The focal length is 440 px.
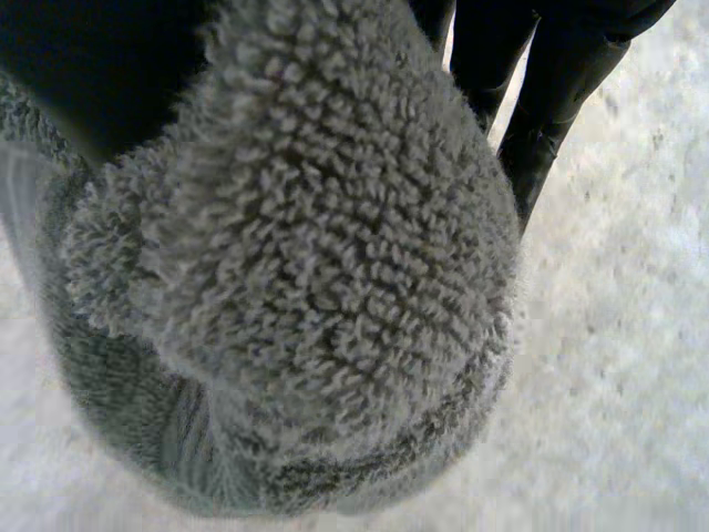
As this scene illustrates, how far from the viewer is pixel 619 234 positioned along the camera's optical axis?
1.683ft

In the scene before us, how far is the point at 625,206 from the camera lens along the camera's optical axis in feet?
1.712

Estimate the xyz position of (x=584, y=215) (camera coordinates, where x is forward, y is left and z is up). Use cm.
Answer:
(51.5, -27.7, 5.6)

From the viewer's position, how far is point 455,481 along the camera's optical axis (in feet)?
1.395

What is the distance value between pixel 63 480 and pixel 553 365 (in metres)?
0.488

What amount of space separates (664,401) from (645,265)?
152 mm

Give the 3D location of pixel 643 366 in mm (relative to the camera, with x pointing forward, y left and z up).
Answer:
(476, -322, -114)

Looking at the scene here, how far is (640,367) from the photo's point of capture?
47.6cm

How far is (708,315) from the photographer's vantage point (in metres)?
0.494

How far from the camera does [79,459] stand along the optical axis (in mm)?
392

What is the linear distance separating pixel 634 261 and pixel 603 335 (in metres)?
0.100

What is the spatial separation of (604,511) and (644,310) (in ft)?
0.715

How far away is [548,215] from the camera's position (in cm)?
51.0

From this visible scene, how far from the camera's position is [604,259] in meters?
0.502

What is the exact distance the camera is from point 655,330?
1.598 feet

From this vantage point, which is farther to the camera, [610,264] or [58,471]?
[610,264]

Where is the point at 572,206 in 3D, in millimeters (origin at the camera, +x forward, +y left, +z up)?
(516, -263, 66)

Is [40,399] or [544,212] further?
[544,212]

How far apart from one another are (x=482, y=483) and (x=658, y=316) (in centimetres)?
27.8

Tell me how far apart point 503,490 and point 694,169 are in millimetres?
451

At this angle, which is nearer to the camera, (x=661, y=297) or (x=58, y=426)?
(x=58, y=426)
